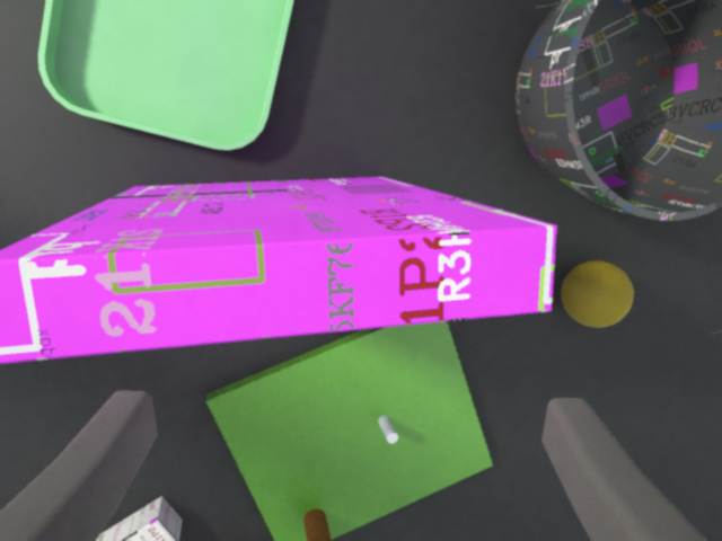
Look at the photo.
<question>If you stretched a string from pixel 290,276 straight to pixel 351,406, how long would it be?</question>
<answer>~23 cm</answer>
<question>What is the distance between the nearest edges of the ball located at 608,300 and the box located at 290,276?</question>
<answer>~12 cm</answer>
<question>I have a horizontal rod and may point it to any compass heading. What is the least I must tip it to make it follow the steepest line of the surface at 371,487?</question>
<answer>~0°</answer>
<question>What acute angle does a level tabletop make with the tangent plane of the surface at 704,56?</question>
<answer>~74°</answer>
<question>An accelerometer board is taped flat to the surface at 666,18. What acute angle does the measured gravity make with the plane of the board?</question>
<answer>~21°</answer>
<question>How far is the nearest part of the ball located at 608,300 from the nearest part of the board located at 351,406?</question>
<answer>~8 cm</answer>
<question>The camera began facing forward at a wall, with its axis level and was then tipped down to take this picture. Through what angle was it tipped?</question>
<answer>~72°</answer>
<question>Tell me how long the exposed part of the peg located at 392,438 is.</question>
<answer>~2 cm</answer>
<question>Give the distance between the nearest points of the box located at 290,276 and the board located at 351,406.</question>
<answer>~6 cm</answer>
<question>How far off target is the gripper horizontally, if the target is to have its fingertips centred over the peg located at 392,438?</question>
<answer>~13 cm</answer>
